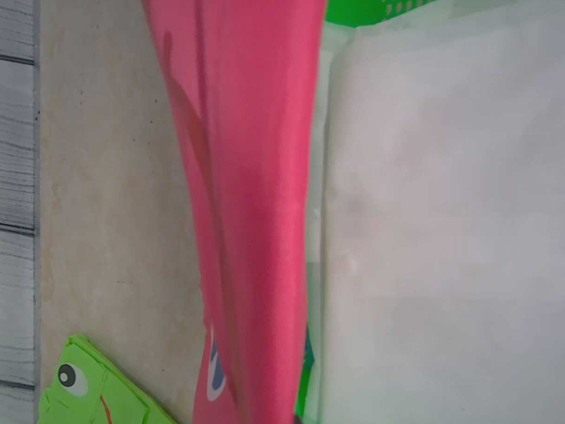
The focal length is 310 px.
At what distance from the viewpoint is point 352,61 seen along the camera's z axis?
0.674ft

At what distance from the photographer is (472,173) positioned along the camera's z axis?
0.181m

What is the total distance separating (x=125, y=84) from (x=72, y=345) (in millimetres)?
311

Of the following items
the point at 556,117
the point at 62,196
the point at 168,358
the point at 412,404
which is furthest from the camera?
the point at 62,196

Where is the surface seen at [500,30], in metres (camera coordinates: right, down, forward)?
(0.113, -0.088, 0.181)

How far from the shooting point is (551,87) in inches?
6.72

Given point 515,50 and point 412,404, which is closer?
point 515,50

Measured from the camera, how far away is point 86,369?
356 millimetres

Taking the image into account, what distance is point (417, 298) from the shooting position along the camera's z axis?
190 millimetres

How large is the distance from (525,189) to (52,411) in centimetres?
53.7

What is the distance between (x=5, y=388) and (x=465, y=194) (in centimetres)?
58.9

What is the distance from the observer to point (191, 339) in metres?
0.341

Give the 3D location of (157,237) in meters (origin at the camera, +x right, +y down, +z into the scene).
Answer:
(-0.148, 0.029, 0.357)

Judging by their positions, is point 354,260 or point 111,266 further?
point 111,266

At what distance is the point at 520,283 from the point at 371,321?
0.080 m

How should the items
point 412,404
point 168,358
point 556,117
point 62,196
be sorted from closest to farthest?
point 556,117 → point 412,404 → point 168,358 → point 62,196

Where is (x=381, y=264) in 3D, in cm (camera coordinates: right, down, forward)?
(6.1, 3.1, 19.6)

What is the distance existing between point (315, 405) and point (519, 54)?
0.234 metres

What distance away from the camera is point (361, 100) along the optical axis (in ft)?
0.659

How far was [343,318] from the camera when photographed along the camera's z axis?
20.5 cm

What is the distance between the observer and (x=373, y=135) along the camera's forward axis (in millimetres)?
198

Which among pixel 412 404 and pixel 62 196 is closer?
pixel 412 404

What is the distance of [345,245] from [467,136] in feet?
0.284
